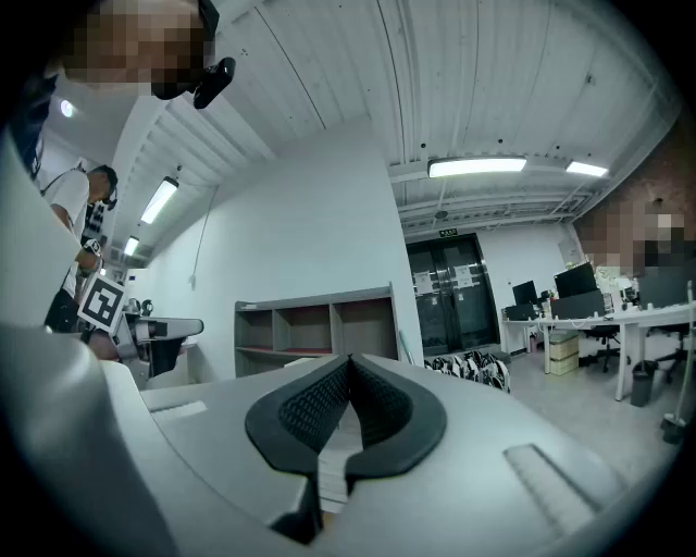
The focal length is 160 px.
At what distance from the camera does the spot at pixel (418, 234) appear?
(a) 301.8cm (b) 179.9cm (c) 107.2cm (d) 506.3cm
a
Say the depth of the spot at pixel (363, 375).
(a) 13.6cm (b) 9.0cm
b
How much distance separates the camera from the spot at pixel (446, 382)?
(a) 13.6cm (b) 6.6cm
b
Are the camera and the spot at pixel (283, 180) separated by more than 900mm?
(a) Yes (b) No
a
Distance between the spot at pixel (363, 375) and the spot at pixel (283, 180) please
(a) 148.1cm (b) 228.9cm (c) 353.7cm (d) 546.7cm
a
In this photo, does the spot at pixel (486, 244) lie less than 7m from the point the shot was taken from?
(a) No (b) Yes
b
